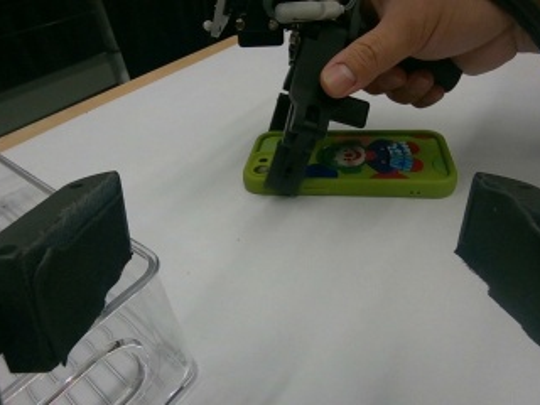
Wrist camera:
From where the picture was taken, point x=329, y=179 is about 263 mm away.
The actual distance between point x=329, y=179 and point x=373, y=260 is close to 73 mm.
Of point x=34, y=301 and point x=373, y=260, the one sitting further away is point x=373, y=260.
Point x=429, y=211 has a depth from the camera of 242 mm.
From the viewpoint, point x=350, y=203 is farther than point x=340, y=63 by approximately 55 mm.
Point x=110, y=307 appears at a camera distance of 116 mm.
